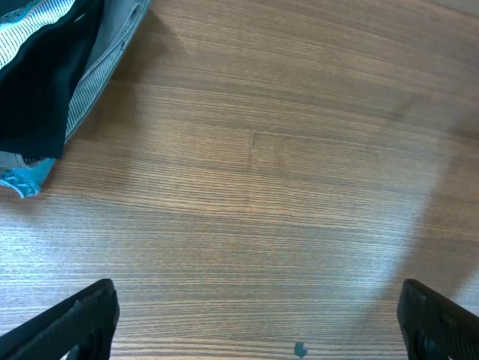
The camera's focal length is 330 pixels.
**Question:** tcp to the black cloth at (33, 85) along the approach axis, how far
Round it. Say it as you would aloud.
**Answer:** Fourteen centimetres

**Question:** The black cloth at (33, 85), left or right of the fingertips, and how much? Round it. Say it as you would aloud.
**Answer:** Left by fifteen centimetres

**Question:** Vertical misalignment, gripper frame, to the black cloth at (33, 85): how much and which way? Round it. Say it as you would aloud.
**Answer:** Up by four centimetres

